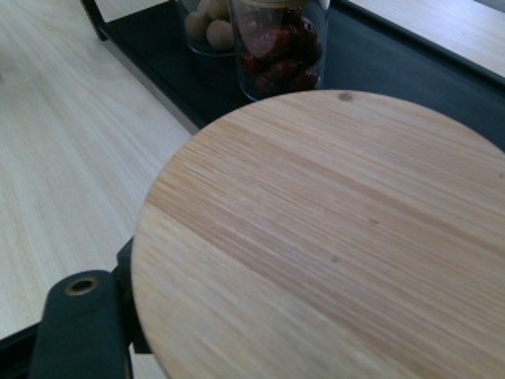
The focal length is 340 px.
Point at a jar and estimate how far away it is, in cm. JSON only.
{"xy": [280, 27], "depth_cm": 20.5}
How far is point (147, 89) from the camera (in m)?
0.27
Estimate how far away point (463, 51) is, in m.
0.32
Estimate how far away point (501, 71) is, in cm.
29.7
